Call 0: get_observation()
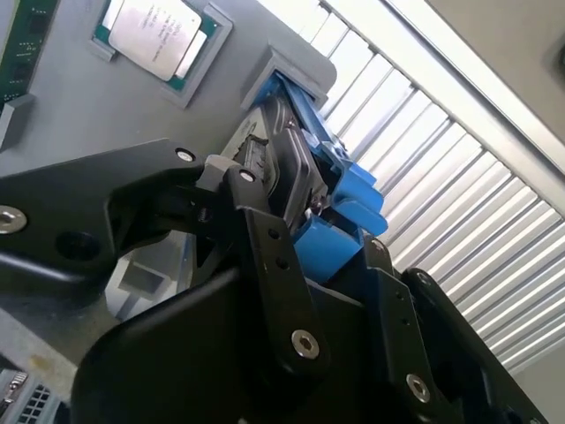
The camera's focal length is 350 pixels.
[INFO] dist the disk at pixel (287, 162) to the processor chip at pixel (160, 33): 141 millimeters
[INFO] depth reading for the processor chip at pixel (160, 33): 218 millimeters
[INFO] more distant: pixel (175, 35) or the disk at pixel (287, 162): Pixel (175, 35)
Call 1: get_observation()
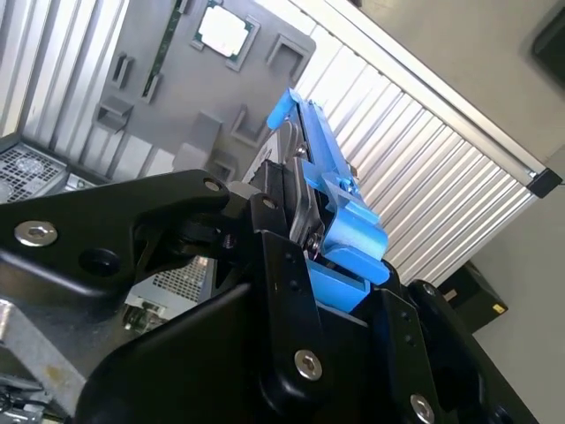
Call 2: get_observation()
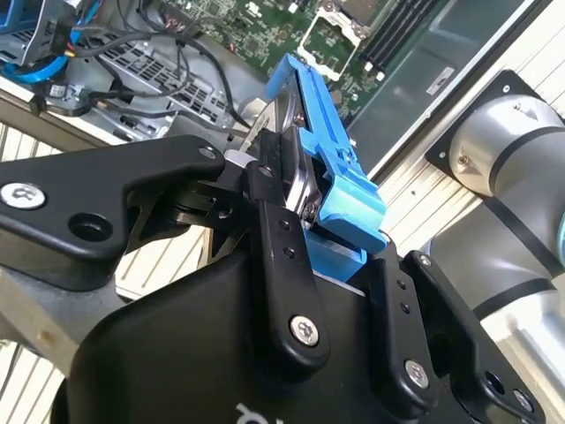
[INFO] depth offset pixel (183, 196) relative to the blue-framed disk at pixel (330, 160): -24 millimeters
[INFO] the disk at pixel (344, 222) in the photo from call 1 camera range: 117 millimeters
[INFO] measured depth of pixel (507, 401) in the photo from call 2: 86 millimeters
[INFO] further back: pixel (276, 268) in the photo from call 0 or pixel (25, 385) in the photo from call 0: Pixel (25, 385) in the photo from call 0
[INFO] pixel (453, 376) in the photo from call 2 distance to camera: 96 millimeters
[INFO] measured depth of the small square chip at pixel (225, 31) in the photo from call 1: 419 millimeters
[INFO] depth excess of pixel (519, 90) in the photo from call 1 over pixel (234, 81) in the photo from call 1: 757 millimeters
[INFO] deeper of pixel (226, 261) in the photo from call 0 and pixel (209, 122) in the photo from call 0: Pixel (209, 122) in the photo from call 0
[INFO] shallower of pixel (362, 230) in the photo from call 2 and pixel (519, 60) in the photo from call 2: Pixel (362, 230) in the photo from call 2
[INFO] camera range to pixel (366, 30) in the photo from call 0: 235 millimeters
